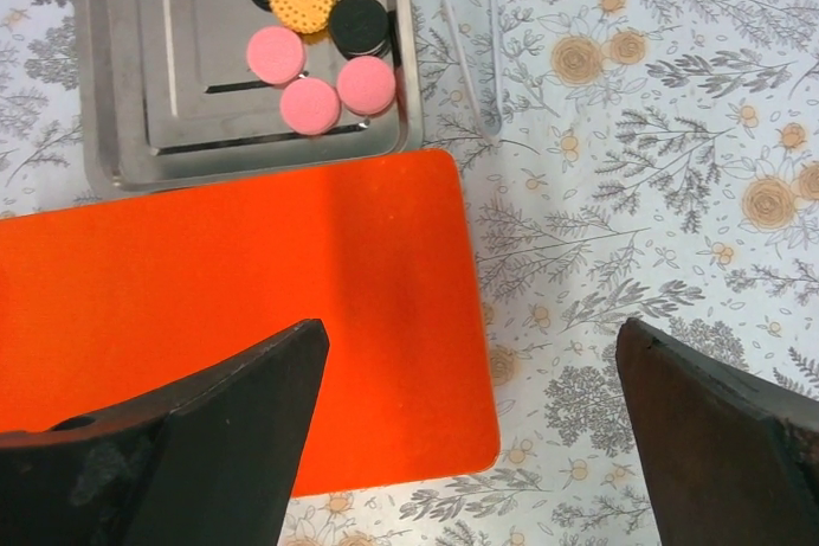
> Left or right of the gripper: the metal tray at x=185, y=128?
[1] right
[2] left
[2] left
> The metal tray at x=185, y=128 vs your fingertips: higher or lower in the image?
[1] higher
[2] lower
[1] higher
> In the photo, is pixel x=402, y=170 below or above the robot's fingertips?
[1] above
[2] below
[1] above
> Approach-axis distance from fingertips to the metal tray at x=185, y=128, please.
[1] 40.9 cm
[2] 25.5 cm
[2] 25.5 cm
